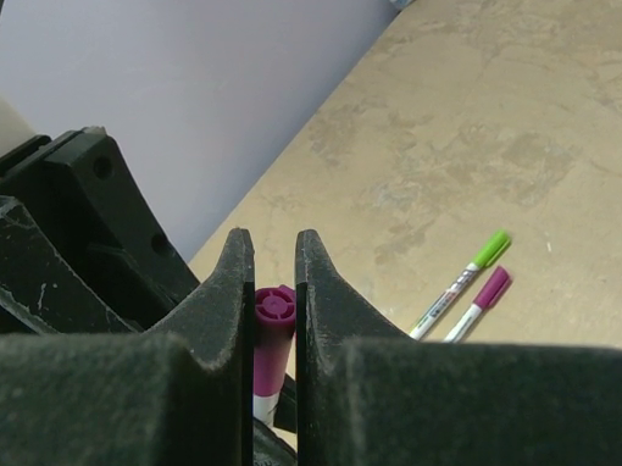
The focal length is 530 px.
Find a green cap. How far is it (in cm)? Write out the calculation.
Location: (498, 244)
Endpoints: (479, 265), (506, 234)
Apparent size = √((506 − 479)² + (265 − 234)²) = 41 px
True size ≈ 3.8 cm
Distance from the camera = focal length × true size / apparent size = 530 × 3.8 / 41 = 49.1 cm
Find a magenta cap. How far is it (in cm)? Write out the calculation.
Location: (498, 284)
Endpoints: (481, 307), (506, 271)
Apparent size = √((506 − 481)² + (307 − 271)²) = 44 px
True size ≈ 3.9 cm
Distance from the camera = focal length × true size / apparent size = 530 × 3.9 / 44 = 47.0 cm
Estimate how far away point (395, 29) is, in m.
0.81
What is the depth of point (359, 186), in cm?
65.0
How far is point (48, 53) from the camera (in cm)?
62.7
